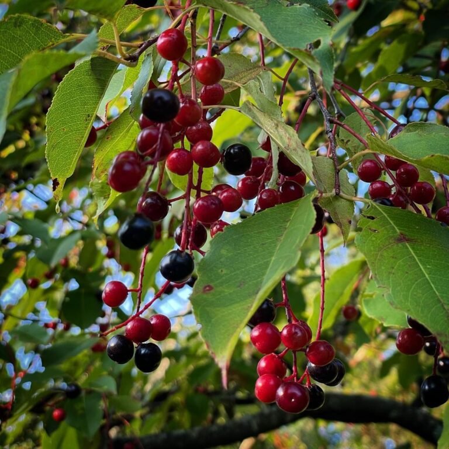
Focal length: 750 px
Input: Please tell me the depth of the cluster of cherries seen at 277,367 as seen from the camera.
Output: Roughly 21.6 cm.
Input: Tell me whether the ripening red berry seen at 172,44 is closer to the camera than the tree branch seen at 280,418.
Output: yes
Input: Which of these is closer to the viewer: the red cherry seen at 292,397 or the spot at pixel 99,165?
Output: It's the red cherry seen at 292,397.
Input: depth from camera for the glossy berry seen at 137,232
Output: Close to 18.4 cm.
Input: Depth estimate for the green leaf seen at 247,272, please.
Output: About 18.6 cm from the camera.
